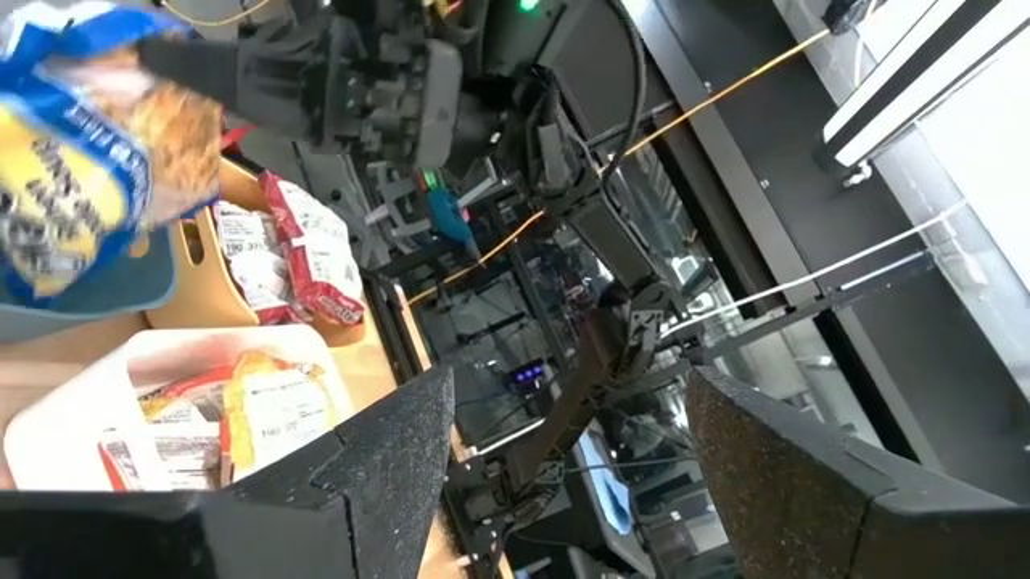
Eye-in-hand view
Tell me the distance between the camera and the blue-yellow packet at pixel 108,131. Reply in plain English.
Measured from the camera, the blue-yellow packet at pixel 108,131 is 21.5 centimetres away.

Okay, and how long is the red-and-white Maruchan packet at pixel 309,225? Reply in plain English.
In real life, the red-and-white Maruchan packet at pixel 309,225 is about 12.4 centimetres long.

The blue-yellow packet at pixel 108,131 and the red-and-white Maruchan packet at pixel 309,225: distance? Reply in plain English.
Taking depth into account, the blue-yellow packet at pixel 108,131 and the red-and-white Maruchan packet at pixel 309,225 are 21.7 centimetres apart.

